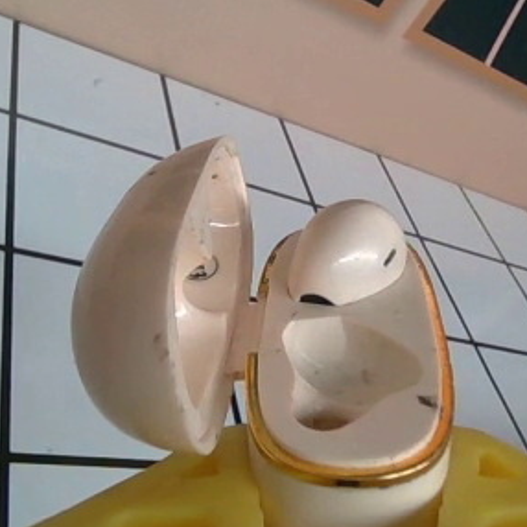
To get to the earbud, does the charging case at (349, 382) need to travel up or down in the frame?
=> up
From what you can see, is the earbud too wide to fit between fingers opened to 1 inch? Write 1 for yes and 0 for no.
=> 0
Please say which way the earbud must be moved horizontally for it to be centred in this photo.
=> left
